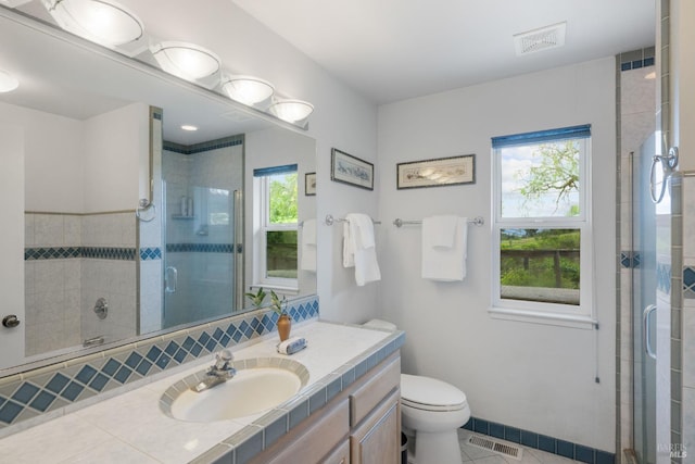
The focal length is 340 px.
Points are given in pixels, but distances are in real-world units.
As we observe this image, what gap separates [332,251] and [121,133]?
1.31 m

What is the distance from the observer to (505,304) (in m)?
2.35

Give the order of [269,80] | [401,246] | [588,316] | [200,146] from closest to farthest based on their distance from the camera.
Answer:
[200,146], [269,80], [588,316], [401,246]

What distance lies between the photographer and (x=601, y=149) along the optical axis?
2029 millimetres

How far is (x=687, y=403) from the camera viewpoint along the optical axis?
104cm

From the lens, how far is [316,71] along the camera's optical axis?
208 centimetres

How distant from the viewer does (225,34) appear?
1.50m

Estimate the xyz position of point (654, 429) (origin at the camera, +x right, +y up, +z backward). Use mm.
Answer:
(1340, -863, -1507)

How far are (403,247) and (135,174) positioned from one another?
6.20ft

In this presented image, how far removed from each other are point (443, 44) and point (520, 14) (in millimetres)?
388

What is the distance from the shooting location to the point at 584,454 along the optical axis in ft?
6.69

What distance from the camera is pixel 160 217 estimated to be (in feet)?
4.07

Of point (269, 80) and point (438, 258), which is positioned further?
point (438, 258)

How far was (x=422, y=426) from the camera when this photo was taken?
1.87 meters

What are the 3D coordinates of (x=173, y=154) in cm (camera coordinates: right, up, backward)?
(-66, 29, -130)

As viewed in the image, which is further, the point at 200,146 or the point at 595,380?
the point at 595,380

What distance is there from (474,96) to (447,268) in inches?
47.6

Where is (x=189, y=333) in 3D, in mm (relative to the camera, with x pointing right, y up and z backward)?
(-585, -374, -1277)

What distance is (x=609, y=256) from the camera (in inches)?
79.3

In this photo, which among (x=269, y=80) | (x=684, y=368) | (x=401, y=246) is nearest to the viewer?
(x=684, y=368)

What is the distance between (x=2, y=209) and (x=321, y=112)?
62.2 inches

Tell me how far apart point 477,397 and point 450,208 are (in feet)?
4.31

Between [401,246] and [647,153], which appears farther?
[401,246]
